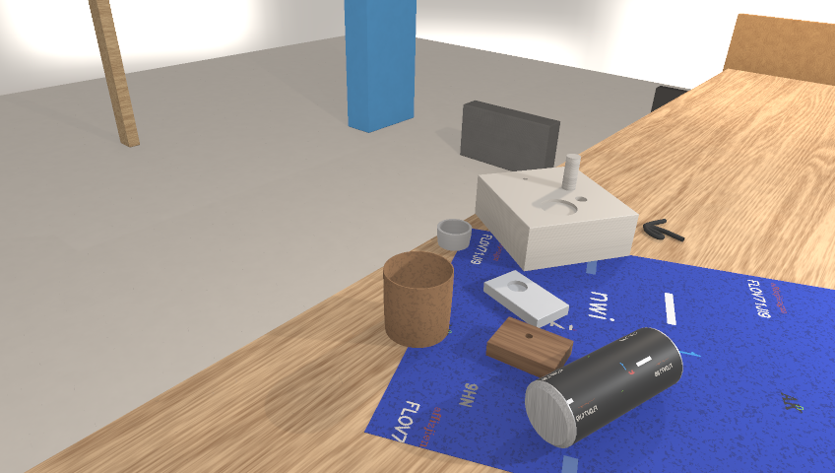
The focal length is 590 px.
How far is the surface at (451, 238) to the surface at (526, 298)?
13.3 centimeters.
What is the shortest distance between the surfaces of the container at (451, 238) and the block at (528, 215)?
3.5 centimeters.
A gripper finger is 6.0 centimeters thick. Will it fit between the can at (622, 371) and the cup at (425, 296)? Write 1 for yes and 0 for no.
1
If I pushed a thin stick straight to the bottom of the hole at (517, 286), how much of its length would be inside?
0.5 centimeters.
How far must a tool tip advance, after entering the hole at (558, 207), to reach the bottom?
0.4 centimeters.
